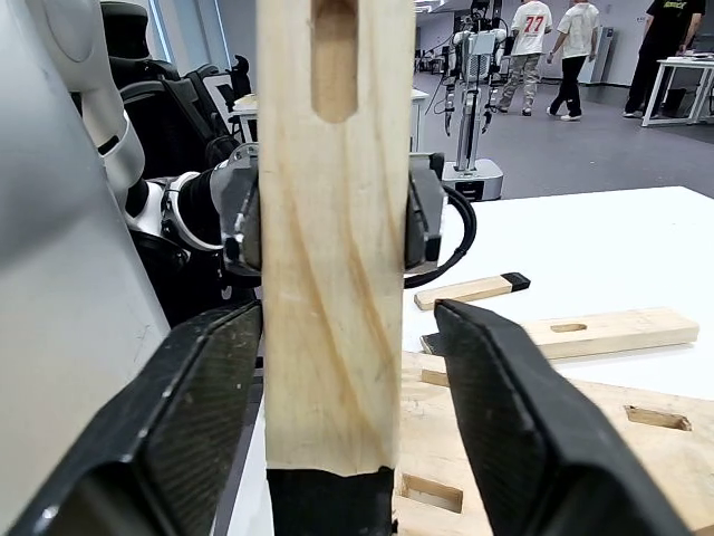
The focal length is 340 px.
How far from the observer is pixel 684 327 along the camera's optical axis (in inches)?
11.94

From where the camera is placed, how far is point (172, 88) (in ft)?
2.21

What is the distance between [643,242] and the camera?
0.46 m

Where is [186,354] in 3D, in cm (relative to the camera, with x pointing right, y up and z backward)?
(-3.5, -1.4, -7.2)

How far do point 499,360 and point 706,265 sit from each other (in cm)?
51.1

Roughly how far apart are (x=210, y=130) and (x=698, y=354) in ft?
2.89

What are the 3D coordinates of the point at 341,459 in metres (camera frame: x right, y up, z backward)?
(-0.003, -0.049, -0.099)

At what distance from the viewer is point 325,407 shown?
9.7 centimetres

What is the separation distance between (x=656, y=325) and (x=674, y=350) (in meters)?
0.03

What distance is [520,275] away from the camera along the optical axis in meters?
0.41

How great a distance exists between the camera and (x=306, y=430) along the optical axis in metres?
0.10

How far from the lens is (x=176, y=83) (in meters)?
0.70

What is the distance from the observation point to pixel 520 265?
1.440ft

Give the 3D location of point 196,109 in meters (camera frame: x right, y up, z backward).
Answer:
(-0.333, 0.386, -0.730)

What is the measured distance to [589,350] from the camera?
30.4 cm

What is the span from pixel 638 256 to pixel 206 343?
0.54 metres
